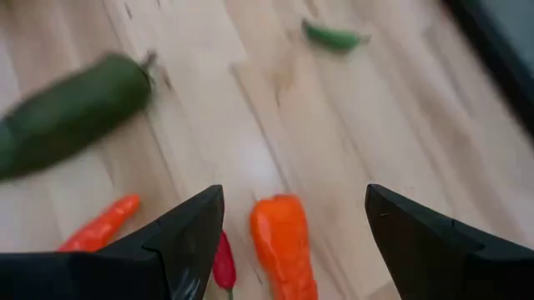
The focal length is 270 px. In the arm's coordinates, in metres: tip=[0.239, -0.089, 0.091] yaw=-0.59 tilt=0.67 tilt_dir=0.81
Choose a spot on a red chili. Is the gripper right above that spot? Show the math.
Red chili: at (223, 262)
Going straight down, the gripper lands at: (272, 211)
Error right in the image ≈ -0.032 m
Error up in the image ≈ -0.032 m
Image right, in the arm's axes = (cos(yaw), sin(yaw)) = (cos(-0.59), sin(-0.59)) = (0.831, -0.556)
Image up, in the arm's axes = (-sin(yaw), cos(yaw)) = (0.556, 0.831)
Move = error right * image right + error up * image up = -0.032 * (0.831, -0.556) + (-0.032) * (0.556, 0.831) = (-0.044, -0.009) m
New position = tip + move = (0.239, -0.089) + (-0.044, -0.009) = (0.195, -0.098) m
Length of the move = sqrt((-0.044)^2 + (-0.009)^2) = 0.045 m
Lined up (within 0.02 m)? 0.045 >= 0.02, so no
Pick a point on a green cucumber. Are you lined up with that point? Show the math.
Green cucumber: at (65, 117)
Going straight down, the gripper lands at: (272, 211)
Error right in the image ≈ -0.136 m
Error up in the image ≈ 0.058 m
Image right, in the arm's axes = (cos(yaw), sin(yaw)) = (cos(-0.59), sin(-0.59)) = (0.831, -0.556)
Image up, in the arm's axes = (-sin(yaw), cos(yaw)) = (0.556, 0.831)
Move = error right * image right + error up * image up = -0.136 * (0.831, -0.556) + 0.058 * (0.556, 0.831) = (-0.081, 0.124) m
New position = tip + move = (0.239, -0.089) + (-0.081, 0.124) = (0.158, 0.035) m
Length of the move = sqrt((-0.081)^2 + 0.124^2) = 0.148 m
Lined up (within 0.02 m)? 0.148 >= 0.02, so no
